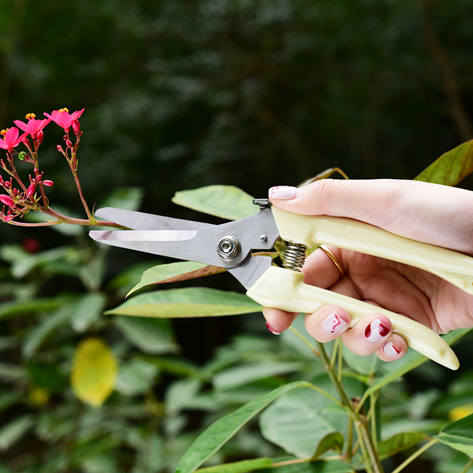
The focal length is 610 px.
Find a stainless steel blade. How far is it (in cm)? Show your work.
Pixel: (204, 242)
Edge pixels: (91, 237), (272, 246)
Span in pixels = sqrt((272 - 91)^2 + (246 - 237)^2) = 181 px
Physical span: about 8.2 cm
Distance from the camera = focal length * physical span / span in pixels = 610 * 8.2 / 181 = 27.6 cm
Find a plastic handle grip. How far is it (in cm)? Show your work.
Pixel: (314, 298)
Edge pixels: (257, 280), (457, 360)
Span in pixels = sqrt((457 - 257)^2 + (360 - 280)^2) = 215 px
Physical span: about 9.4 cm
Distance from the camera = focal length * physical span / span in pixels = 610 * 9.4 / 215 = 26.7 cm
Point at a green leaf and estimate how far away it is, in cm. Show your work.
Pixel: (187, 304)
Edge pixels: (105, 312), (258, 304)
Span in pixels = sqrt((258 - 105)^2 + (312 - 304)^2) = 153 px
Physical span: about 7.8 cm
Distance from the camera = focal length * physical span / span in pixels = 610 * 7.8 / 153 = 31.1 cm
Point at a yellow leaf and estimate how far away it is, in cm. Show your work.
Pixel: (93, 372)
Edge pixels: (93, 405), (94, 338)
Span in pixels = sqrt((94 - 93)^2 + (405 - 338)^2) = 67 px
Physical span: about 5.8 cm
Distance from the camera = focal length * physical span / span in pixels = 610 * 5.8 / 67 = 52.8 cm
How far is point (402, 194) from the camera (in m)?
0.255
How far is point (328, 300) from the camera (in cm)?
26.9
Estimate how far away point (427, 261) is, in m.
0.256
